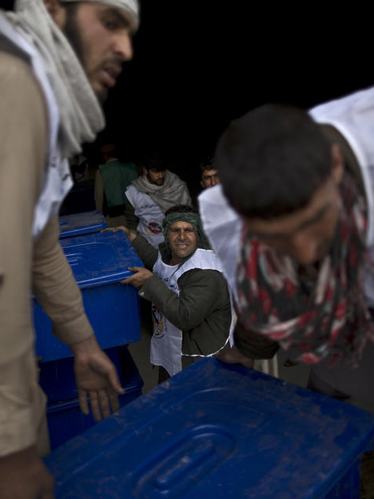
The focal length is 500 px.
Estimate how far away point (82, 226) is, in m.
3.32
